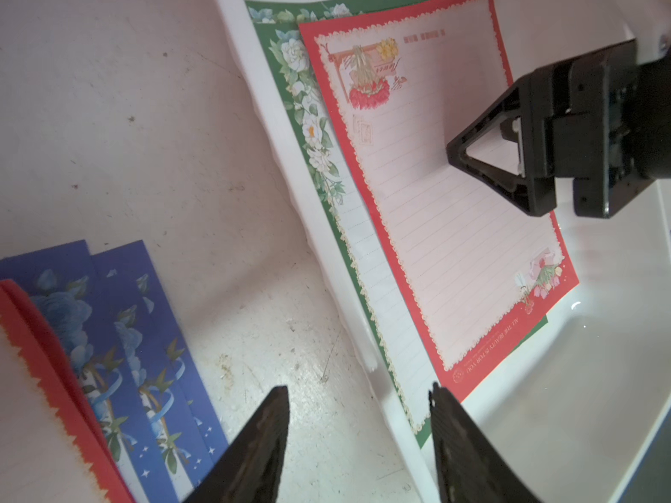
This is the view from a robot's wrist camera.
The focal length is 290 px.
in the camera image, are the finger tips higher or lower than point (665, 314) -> In the camera image, the finger tips appear lower than point (665, 314).
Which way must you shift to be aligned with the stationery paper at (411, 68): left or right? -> Relative to the gripper, the stationery paper at (411, 68) is on the right.
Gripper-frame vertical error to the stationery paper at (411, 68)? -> The up/down move of the end effector in its own frame that lines it up with the stationery paper at (411, 68) is 9.8cm up.
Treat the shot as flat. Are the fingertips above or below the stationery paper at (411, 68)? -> The fingertips appear below the stationery paper at (411, 68) in the shot.
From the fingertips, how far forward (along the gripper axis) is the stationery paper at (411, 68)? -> The fingertips would draw level with the stationery paper at (411, 68) after a forward move of 16.4cm.
